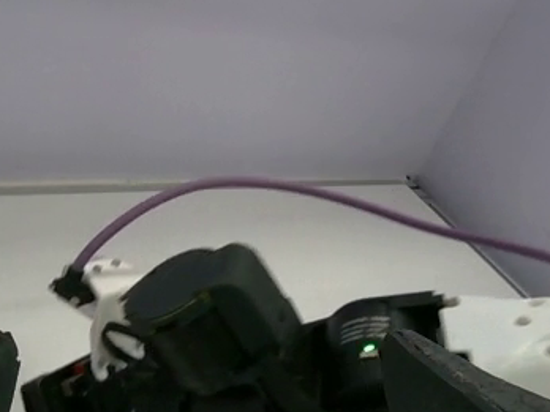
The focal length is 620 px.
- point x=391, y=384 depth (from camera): 14.5 cm.
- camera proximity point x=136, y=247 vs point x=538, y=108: Point x=136, y=247.
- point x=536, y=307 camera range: 31.0 cm.
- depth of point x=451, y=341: 29.6 cm.
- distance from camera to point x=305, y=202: 91.3 cm.
